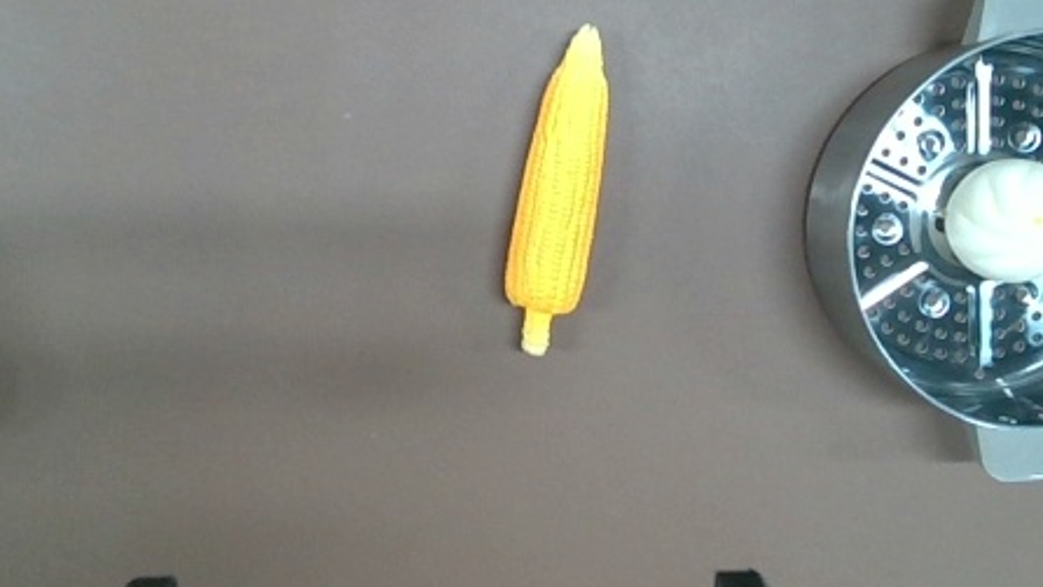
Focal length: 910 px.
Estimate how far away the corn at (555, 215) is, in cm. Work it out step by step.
True size ~ 21.0 cm
Opposite edges: (531, 354), (589, 27)
Size in pixels = sqrt((589 - 531)**2 + (354 - 27)**2) = 332 px
Distance = focal length * true size / size in pixels = 910 * 21.0 / 332 = 57.6 cm
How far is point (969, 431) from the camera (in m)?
0.620
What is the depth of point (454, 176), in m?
0.597
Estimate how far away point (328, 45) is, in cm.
58.4
